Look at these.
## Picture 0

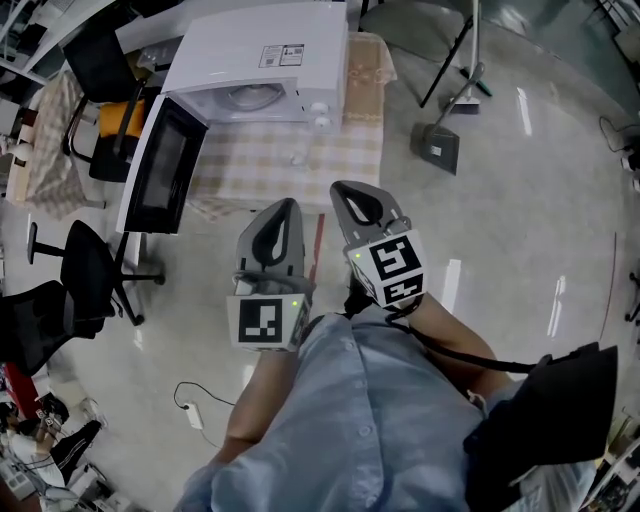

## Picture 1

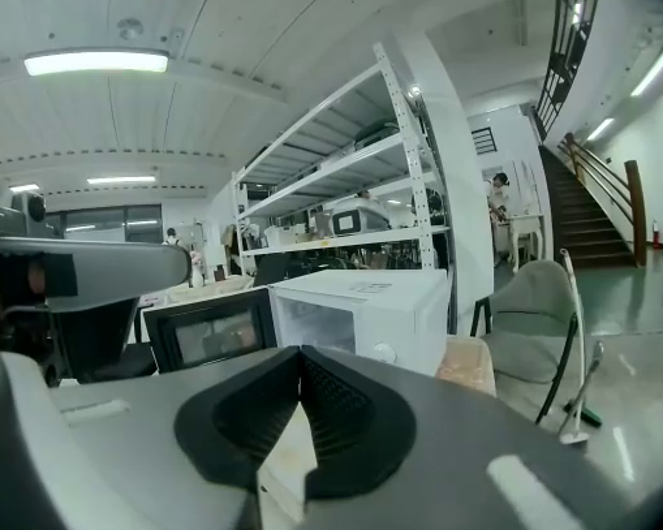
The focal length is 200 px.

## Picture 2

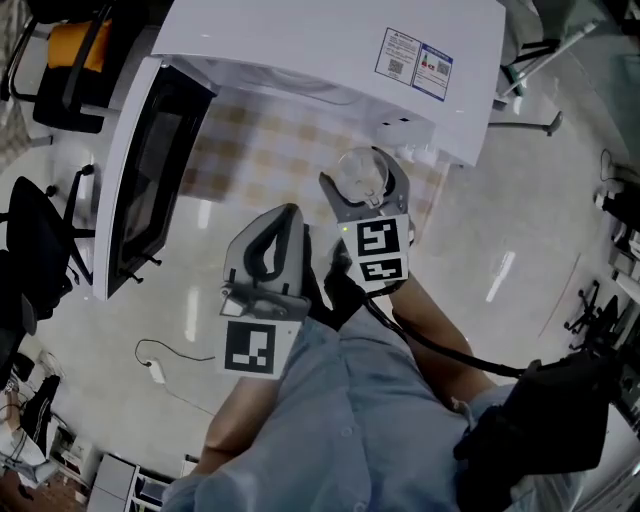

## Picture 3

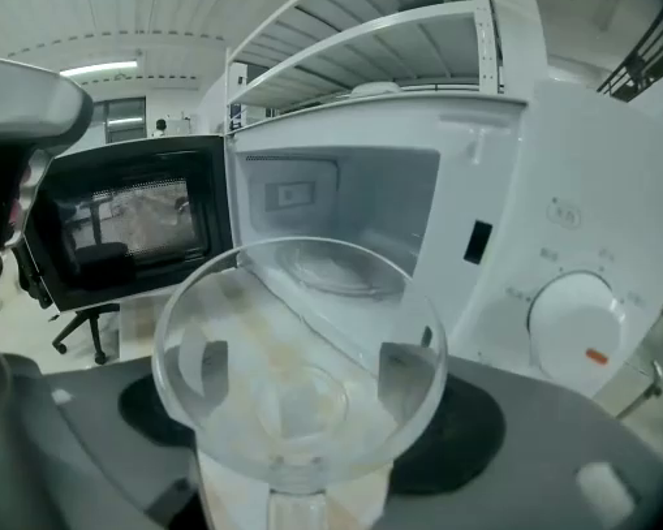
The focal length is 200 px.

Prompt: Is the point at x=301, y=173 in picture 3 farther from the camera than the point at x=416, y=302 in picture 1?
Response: yes

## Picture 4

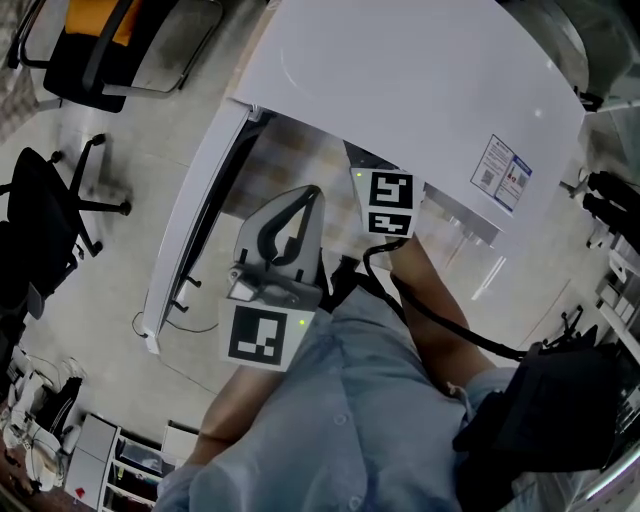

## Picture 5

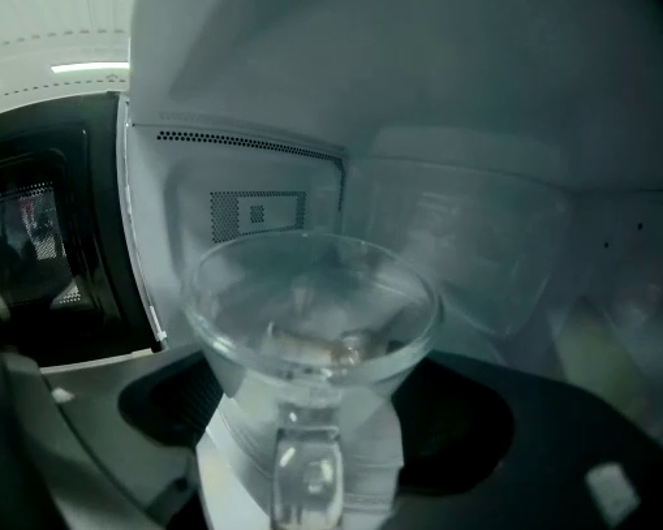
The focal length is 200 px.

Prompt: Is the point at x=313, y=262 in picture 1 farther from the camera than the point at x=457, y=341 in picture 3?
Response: yes

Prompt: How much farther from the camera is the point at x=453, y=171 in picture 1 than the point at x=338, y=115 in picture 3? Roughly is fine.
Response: 3 ft

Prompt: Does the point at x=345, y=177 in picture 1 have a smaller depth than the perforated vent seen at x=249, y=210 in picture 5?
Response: no

